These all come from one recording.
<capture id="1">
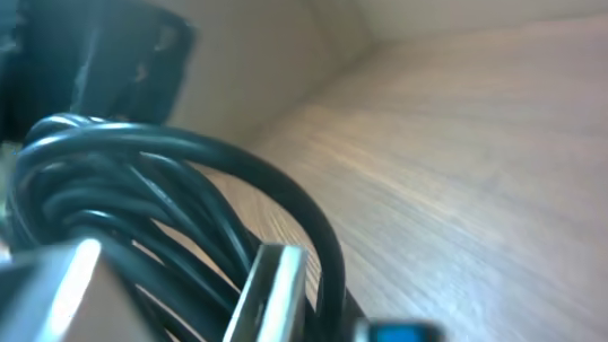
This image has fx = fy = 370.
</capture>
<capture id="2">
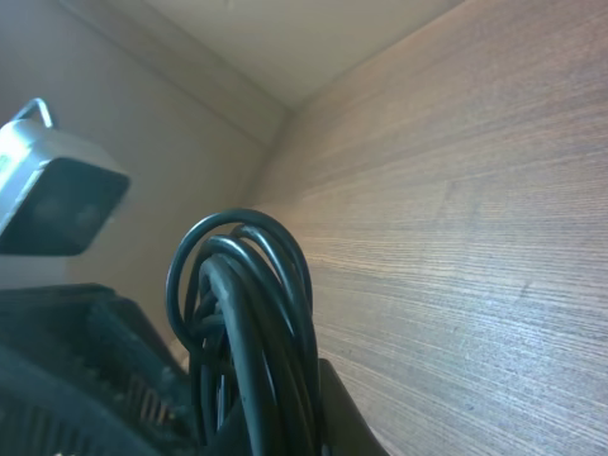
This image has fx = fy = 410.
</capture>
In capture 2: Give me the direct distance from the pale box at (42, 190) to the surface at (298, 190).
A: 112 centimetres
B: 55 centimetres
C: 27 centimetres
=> B
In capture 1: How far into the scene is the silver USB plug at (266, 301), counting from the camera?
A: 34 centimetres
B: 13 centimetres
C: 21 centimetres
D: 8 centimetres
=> D
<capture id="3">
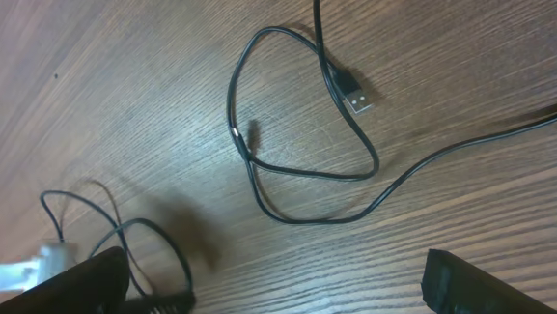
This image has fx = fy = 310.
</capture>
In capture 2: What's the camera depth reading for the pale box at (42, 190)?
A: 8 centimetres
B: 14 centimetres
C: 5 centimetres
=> B
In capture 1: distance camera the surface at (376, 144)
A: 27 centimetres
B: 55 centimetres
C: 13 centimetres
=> B
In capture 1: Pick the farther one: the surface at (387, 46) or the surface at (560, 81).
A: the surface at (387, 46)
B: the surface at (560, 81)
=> A
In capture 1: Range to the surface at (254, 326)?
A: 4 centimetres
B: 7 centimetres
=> B
